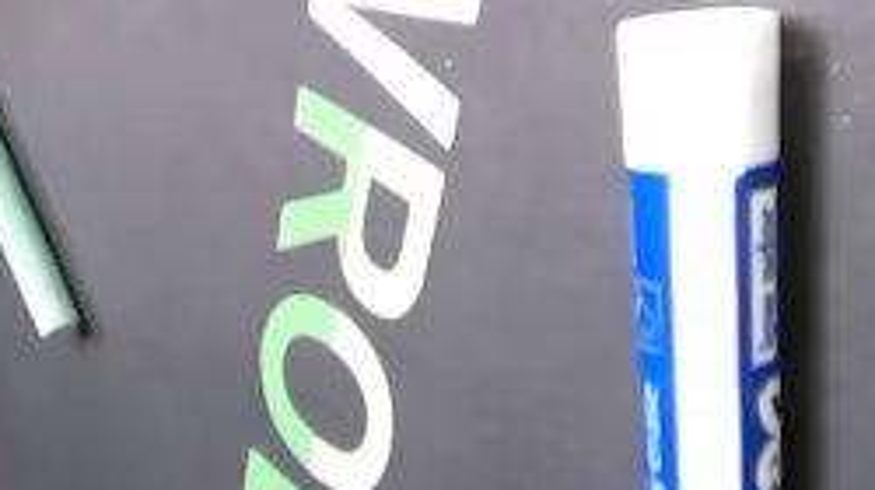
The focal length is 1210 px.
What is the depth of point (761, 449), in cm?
14.7
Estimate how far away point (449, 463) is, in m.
0.203
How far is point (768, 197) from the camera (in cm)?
14.0
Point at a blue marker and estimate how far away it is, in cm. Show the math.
Pixel: (698, 71)
Opposite edges: (642, 445), (778, 444)
Size in pixels = √((778 - 642)² + (445 - 444)²) = 136 px
Actual size ≈ 1.6 cm
Distance = focal length · actual size / size in pixels = 1210 · 1.6 / 136 = 14.2 cm
